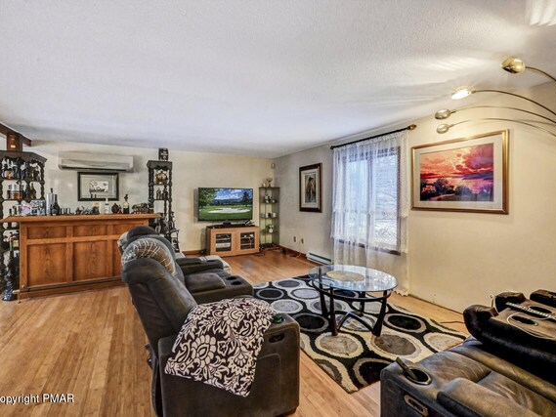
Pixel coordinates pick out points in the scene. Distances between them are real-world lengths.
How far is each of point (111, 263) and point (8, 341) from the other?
1.43 meters

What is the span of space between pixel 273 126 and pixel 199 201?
106 inches

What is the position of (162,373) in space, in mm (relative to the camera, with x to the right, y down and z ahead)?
(-575, 820, 1230)

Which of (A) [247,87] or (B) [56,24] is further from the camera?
(A) [247,87]

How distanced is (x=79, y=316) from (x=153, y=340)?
1990 mm

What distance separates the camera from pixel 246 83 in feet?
7.23

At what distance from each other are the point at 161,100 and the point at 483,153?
11.1 ft

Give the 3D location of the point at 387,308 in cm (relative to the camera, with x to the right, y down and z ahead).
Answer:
(128, 117, 306)

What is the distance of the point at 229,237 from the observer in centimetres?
555

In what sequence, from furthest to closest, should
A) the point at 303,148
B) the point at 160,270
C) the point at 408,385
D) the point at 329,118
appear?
1. the point at 303,148
2. the point at 329,118
3. the point at 160,270
4. the point at 408,385

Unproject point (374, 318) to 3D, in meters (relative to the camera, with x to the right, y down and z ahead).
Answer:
(1.01, 1.17, 2.75)

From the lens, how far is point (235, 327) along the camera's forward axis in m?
1.32

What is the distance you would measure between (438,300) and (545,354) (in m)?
1.98

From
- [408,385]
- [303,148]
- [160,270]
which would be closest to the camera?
[408,385]

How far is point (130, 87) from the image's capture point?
2.22m

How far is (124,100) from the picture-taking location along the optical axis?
2504 millimetres

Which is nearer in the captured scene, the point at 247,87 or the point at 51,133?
the point at 247,87

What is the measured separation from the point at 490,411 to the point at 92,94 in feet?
11.1

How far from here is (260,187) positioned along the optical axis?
6285 millimetres

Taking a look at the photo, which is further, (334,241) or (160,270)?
(334,241)

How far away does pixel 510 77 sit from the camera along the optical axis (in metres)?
2.26

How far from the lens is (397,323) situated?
8.78 feet

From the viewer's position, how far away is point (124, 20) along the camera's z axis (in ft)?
4.56
